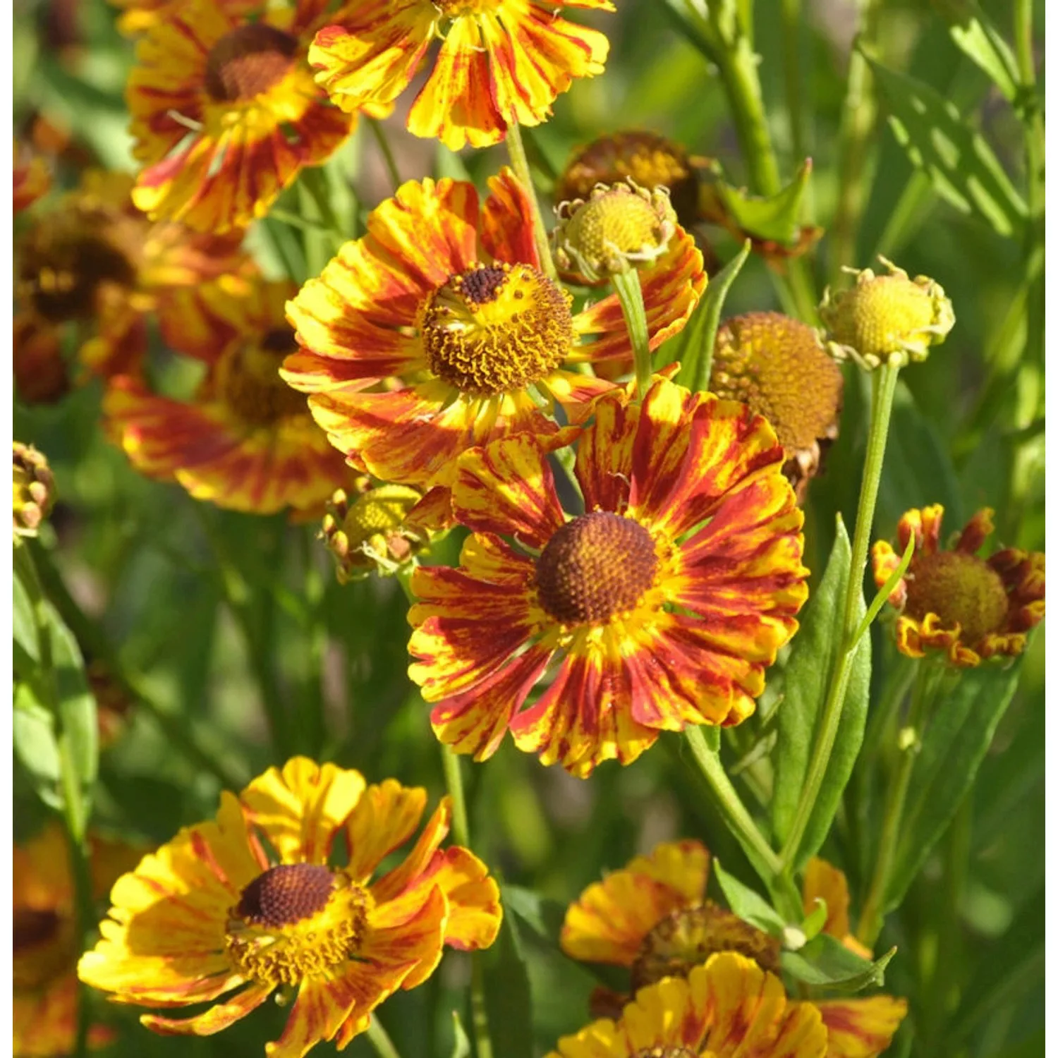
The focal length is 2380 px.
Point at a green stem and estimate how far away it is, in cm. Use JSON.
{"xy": [848, 613], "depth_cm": 27.5}
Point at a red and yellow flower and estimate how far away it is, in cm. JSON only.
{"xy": [457, 332], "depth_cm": 30.1}
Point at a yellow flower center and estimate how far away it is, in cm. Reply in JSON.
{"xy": [496, 329], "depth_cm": 29.5}
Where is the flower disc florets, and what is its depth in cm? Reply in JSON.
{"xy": [781, 384], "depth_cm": 30.1}
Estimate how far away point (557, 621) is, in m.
0.28
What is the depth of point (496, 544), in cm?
28.5
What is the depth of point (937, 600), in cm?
29.9
